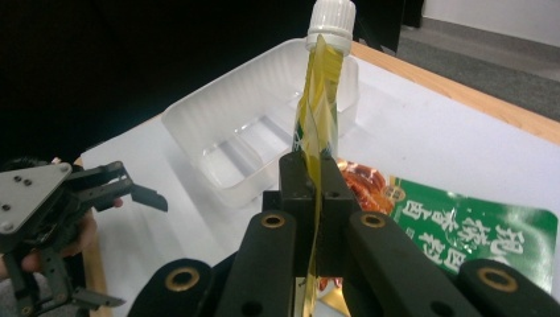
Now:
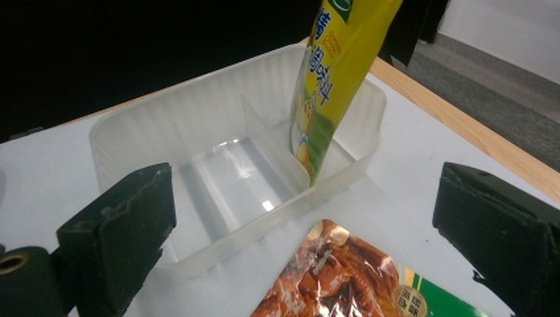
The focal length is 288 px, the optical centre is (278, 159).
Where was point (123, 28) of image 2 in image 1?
[141, 62]
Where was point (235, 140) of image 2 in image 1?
[256, 119]
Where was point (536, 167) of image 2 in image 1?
[487, 100]
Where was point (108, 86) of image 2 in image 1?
[134, 114]
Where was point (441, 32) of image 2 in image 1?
[426, 16]
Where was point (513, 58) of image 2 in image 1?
[497, 27]
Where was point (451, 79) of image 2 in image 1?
[442, 57]
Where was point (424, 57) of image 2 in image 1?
[414, 41]
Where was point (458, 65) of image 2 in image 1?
[447, 43]
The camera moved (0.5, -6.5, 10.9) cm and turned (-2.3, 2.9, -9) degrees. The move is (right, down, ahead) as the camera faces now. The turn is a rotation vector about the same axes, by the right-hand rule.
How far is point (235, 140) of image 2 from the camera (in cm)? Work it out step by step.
Match in image 1: (256, 119)
Lens distortion: small
Without the rotation = (256, 119) rotated by (2.3, -2.9, 9) degrees = (249, 103)
Disparity in y = 103 − 140 = -37 px
Pixels from centre = 103 − 159 = -56 px
Depth = (focal length × move down − pixels from centre × move ahead) ÷ disparity = (288 × (-6.5) − (-56) × 10.9) ÷ (-37) = (-1872 − (-610.4)) ÷ (-37) = -1261.6 ÷ (-37) = 34.1 cm
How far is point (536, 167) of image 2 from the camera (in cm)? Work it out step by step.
Match in image 1: (487, 100)
Lens distortion: small
Without the rotation = (487, 100) rotated by (2.3, -2.9, 9) degrees = (474, 122)
Disparity in x = 474 − 536 = -62 px
Pixels from centre = 474 − 278 = 196 px
Depth = (focal length × move right − pixels from centre × move ahead) ÷ disparity = (288 × 0.5 − 196 × 10.9) ÷ (-62) = (144 − 2136.4) ÷ (-62) = -1992.4 ÷ (-62) = 32.1 cm
